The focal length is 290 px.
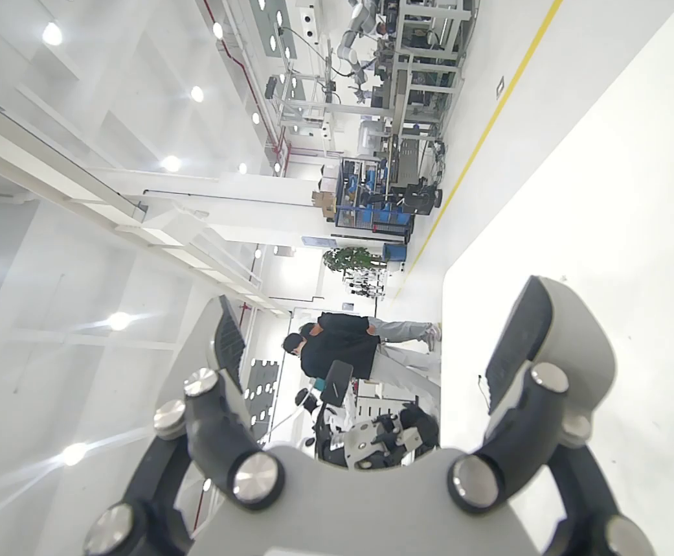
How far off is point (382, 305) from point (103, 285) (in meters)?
5.023

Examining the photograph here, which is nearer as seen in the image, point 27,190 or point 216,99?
point 27,190

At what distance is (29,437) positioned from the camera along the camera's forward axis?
3844 mm

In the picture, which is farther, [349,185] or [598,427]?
[349,185]

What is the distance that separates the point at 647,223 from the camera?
21.1cm

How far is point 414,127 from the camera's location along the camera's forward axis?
4095 millimetres

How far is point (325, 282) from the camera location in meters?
7.185

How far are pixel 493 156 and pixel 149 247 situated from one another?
5593 mm

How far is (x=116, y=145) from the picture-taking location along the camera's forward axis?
4561mm

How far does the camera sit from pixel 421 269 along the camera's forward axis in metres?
4.399

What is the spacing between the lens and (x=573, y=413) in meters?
0.069

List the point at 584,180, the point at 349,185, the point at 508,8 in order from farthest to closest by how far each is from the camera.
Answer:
1. the point at 349,185
2. the point at 508,8
3. the point at 584,180

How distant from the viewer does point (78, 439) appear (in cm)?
431.4

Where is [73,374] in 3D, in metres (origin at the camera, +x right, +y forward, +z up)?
(-3.463, 4.309, -1.279)

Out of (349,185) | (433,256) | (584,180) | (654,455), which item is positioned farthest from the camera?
(349,185)

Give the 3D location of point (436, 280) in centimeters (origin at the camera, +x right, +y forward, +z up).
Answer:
(126.8, 351.1, -3.5)

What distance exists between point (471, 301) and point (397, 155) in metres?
3.969

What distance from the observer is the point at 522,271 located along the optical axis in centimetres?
40.4

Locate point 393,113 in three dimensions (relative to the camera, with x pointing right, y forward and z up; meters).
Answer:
(0.795, 3.791, 2.224)

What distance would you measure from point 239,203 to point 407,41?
3.593 meters

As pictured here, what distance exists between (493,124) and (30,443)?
6057mm

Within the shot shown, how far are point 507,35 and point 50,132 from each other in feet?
16.615

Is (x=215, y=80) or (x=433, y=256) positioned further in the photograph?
(x=215, y=80)
